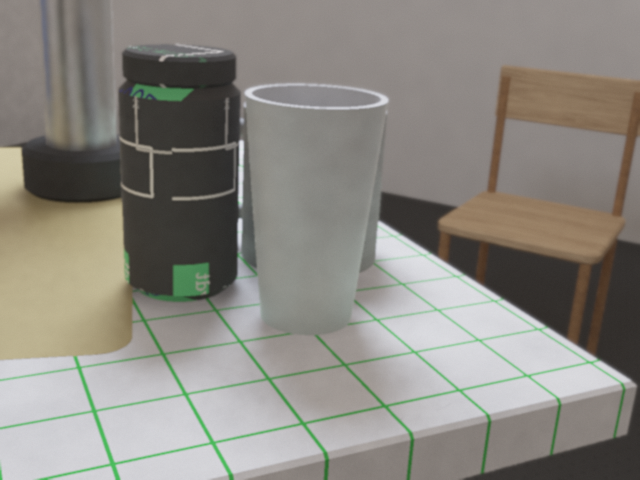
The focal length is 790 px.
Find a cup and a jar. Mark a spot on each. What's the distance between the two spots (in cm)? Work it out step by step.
Cup: pixel (311, 199), depth ≈ 35.8 cm
Jar: pixel (179, 170), depth ≈ 38.7 cm
Difference in the image plane ≈ 6.7 cm
Depth difference = 38.7 − 35.8 = 2.9 cm
Distance = √(difference in the image plane² + depth difference²) = √(6.7² + 2.9²) = 7.3 cm
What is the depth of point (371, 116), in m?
0.353
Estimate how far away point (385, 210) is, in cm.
377.6
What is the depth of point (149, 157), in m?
0.386
